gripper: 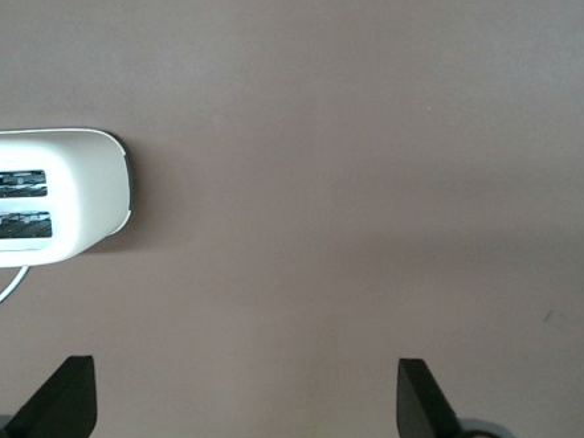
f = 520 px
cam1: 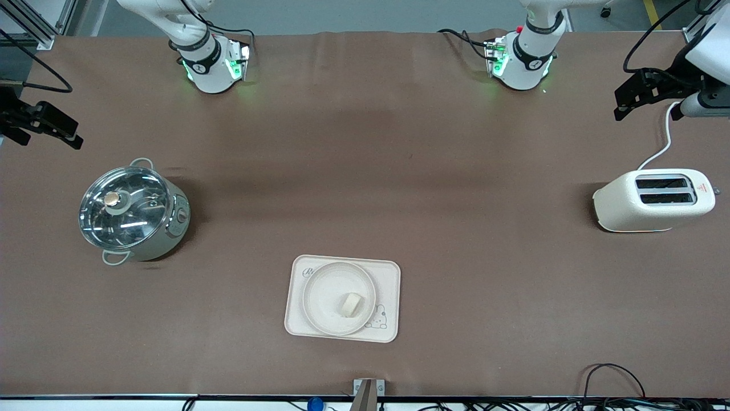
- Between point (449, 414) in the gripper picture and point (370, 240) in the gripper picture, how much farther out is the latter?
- 54.2 cm.
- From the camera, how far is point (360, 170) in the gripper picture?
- 64.3 cm.
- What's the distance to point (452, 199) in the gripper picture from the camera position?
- 65.0 cm.
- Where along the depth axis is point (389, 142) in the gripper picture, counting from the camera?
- 63.5 cm.
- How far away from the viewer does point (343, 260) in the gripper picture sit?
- 66.9 cm.
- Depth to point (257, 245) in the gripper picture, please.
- 66.5 cm.
